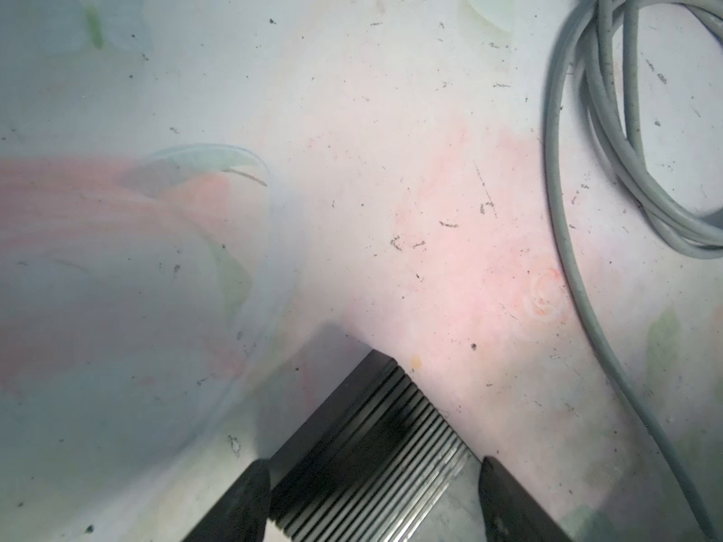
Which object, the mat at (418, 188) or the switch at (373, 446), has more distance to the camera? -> the mat
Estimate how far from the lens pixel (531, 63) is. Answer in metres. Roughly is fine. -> 0.18 metres
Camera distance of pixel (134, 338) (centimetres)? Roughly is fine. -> 12 centimetres
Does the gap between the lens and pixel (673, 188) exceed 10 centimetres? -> yes
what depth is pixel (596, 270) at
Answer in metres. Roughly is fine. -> 0.18 metres
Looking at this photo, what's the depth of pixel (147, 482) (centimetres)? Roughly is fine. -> 11 centimetres
